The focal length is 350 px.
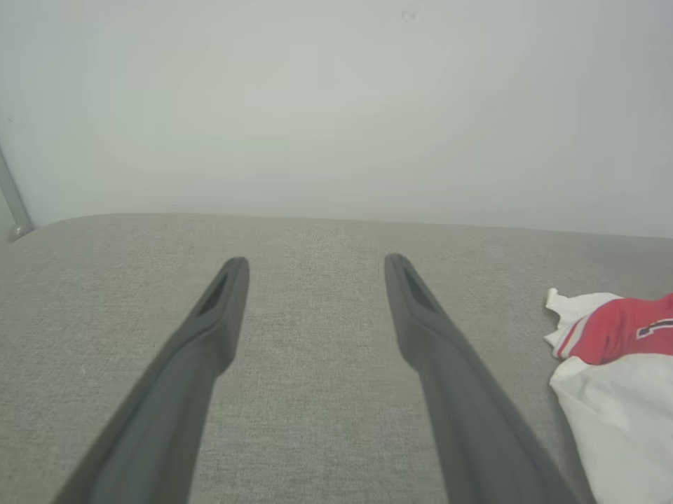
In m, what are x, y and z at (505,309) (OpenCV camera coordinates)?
(0.152, 0.053, 0.314)

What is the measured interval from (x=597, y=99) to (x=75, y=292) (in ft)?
2.49

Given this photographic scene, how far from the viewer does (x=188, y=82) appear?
51.4 cm

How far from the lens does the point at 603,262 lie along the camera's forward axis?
404 millimetres

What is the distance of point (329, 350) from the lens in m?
0.26

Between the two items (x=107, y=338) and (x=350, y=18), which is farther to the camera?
(x=350, y=18)

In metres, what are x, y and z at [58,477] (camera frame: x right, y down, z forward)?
(-0.153, 0.125, 0.181)

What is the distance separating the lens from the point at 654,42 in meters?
0.50

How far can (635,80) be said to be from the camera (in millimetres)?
529

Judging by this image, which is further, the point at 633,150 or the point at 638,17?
the point at 633,150

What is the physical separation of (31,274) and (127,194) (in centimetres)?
32.6

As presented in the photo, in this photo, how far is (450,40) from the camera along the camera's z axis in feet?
1.62

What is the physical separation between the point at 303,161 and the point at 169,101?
230mm

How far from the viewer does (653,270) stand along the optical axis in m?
0.40

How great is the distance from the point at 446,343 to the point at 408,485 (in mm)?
161

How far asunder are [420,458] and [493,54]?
548 millimetres

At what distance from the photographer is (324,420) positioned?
0.22m

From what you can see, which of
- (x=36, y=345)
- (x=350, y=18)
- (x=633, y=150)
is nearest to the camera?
(x=36, y=345)

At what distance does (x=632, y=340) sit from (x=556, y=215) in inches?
19.69

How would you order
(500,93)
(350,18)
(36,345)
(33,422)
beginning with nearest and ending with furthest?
1. (33,422)
2. (36,345)
3. (350,18)
4. (500,93)

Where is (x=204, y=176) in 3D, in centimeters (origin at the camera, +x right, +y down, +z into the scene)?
(-23.2, -13.2, 59.8)

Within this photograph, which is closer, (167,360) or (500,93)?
(167,360)

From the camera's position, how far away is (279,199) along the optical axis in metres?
0.62
